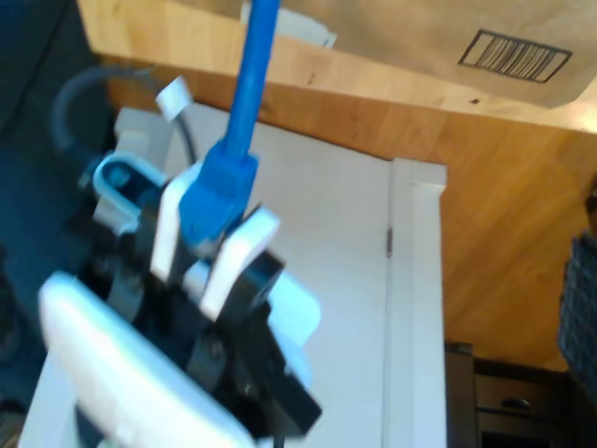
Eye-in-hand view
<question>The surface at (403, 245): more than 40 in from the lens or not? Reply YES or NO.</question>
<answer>YES</answer>
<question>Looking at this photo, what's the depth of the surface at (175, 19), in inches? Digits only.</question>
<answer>22.7</answer>
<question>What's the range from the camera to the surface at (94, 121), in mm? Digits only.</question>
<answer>1738</answer>
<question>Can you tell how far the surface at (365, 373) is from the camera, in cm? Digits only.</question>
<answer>160.9</answer>
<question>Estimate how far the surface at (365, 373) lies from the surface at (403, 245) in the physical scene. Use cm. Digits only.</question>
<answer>48.4</answer>
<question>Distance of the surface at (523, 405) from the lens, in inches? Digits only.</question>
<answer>151.8</answer>
